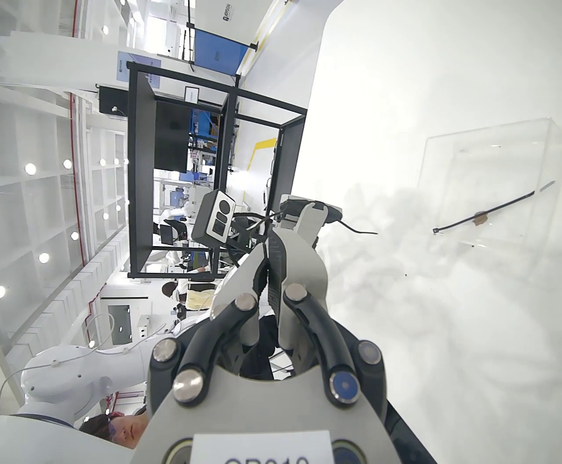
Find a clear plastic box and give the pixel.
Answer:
(483,144)

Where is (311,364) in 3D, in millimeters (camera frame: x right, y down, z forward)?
(10, 46, 72)

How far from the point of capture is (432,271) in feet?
0.758

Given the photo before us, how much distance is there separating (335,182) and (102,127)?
15.535 feet

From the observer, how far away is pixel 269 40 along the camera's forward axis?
109.53 inches

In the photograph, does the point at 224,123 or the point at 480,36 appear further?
the point at 224,123

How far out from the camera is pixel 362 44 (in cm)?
34.7

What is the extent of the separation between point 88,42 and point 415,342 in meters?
4.349

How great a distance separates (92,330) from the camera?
3.495 metres

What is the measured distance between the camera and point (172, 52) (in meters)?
3.489

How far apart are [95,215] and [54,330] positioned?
6.963 feet

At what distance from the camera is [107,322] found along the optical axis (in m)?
3.932

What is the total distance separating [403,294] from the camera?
0.860 ft

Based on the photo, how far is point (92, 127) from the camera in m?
3.308

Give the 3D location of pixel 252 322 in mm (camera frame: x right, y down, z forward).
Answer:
(-11, 34, 80)

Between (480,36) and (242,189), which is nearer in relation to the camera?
(480,36)

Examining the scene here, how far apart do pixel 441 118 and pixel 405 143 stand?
0.048 meters

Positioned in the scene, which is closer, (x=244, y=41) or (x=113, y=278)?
(x=244, y=41)
